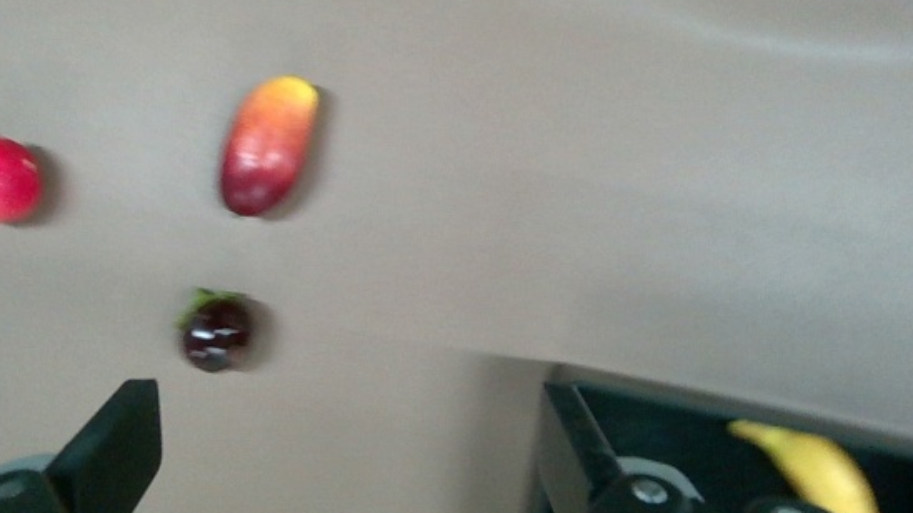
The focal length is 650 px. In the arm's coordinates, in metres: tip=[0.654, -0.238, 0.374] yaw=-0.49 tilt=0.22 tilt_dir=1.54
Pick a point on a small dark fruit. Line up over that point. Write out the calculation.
Small dark fruit: at (215, 323)
Spot straight below the gripper: (424, 294)
Offset right in the picture ≈ -0.163 m
Offset up in the picture ≈ -0.018 m
Picture right, in the arm's axes = (cos(yaw), sin(yaw)) = (cos(-0.49), sin(-0.49)) = (0.882, -0.471)
Picture up, in the arm's axes = (-sin(yaw), cos(yaw)) = (0.471, 0.882)
Move = offset right * picture right + offset up * picture up = -0.163 * (0.882, -0.471) + (-0.018) * (0.471, 0.882) = (-0.152, 0.061) m
New position = tip + move = (0.654, -0.238) + (-0.152, 0.061) = (0.502, -0.177) m
Distance to move = sqrt((-0.152)^2 + 0.061^2) = 0.164 m
Lined up before the move (within 0.02 m)? 0.164 >= 0.02, so no
